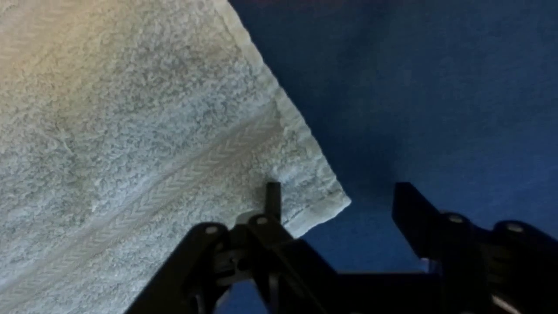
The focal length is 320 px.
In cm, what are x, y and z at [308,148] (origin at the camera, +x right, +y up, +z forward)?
(1.5, 0.5, 16.4)

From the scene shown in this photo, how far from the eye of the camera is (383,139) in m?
0.164

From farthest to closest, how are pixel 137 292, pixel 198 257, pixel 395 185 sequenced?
pixel 137 292 → pixel 395 185 → pixel 198 257

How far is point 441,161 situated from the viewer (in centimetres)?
16.9

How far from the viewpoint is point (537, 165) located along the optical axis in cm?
17.0

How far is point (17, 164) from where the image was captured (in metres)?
0.165

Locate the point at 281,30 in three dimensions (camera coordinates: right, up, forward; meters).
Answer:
(0.001, 0.057, 0.144)

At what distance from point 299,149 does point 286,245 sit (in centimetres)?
7.3

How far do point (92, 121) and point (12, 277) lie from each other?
0.390 ft

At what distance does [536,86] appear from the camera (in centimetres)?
15.3

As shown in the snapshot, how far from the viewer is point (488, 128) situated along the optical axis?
0.530 ft

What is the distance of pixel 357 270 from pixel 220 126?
0.123m

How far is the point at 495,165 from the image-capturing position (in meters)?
0.170

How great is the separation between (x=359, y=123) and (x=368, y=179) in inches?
1.28

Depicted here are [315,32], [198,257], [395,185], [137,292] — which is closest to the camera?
[198,257]

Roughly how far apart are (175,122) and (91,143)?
46 millimetres

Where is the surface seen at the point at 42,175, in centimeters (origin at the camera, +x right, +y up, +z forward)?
(-12.5, -1.0, 16.8)

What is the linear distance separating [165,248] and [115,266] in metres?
0.034

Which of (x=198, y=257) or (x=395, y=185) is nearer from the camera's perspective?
(x=198, y=257)

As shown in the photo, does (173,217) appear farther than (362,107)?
Yes

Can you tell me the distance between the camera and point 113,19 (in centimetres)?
14.0

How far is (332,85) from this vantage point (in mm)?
154

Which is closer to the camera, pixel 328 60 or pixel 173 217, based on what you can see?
pixel 328 60
